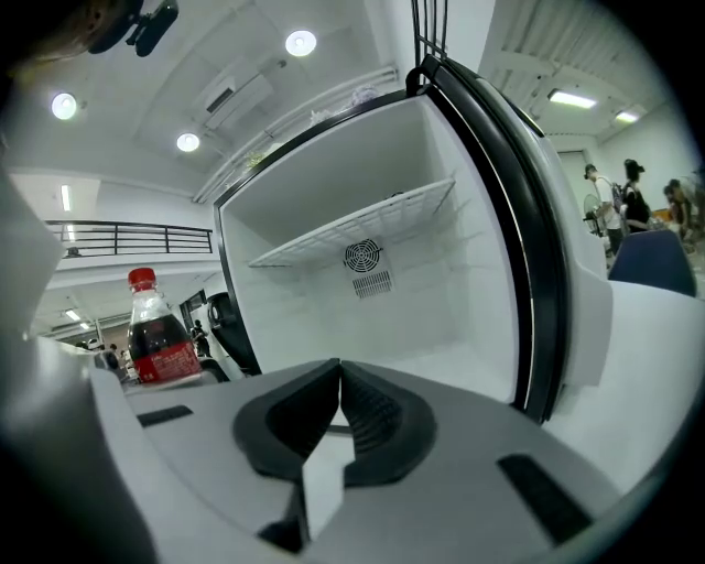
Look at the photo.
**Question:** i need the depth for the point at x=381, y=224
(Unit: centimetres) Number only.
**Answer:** 28.7

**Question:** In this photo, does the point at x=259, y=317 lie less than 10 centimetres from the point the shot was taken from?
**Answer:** no

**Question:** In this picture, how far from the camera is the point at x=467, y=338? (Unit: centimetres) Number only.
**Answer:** 30.2

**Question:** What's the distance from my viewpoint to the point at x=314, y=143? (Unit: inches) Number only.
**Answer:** 7.6

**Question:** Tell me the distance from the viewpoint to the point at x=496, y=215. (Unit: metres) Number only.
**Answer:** 0.131

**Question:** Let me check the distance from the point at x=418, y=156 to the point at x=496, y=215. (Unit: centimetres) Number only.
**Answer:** 18.5

